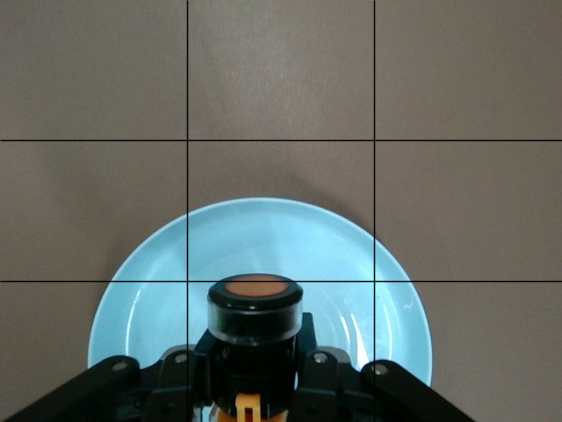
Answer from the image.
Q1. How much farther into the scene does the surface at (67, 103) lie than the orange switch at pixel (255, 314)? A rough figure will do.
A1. That's about 7 cm.

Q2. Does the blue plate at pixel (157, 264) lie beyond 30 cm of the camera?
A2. No

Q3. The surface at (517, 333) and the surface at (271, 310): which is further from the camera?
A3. The more distant is the surface at (517, 333).

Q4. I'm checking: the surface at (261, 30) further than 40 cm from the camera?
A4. No

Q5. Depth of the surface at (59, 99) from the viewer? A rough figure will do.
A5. Estimated at 18 cm.

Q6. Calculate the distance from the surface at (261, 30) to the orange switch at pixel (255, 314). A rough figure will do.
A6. ~15 cm

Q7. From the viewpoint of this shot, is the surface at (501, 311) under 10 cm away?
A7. No

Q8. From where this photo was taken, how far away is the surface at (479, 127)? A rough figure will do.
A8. Maybe 20 cm.

